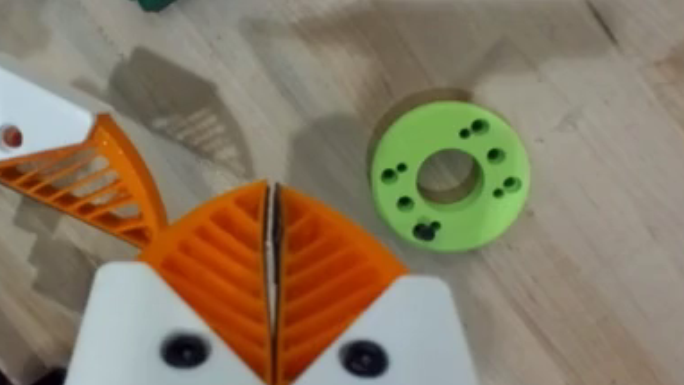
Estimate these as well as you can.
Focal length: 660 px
How far off is the point at column 409, row 253 from whoever took this picture?
A) 71 cm B) 202 cm C) 120 cm D) 42 cm
D
How much extra distance from the camera does the point at column 77, row 56 have compared with the point at column 138, row 190?
A) 7 cm B) 15 cm C) 10 cm D) 5 cm
B
Determine the additional camera distance of the point at column 18, row 292 over the point at column 436, row 355.
A) 31 cm B) 84 cm C) 51 cm
A
So how far away from us is the point at column 401, row 224 in this picture?
A) 74 cm B) 39 cm
B
Depth estimate for the point at column 598, row 11, please.
A) 25 cm B) 38 cm
B
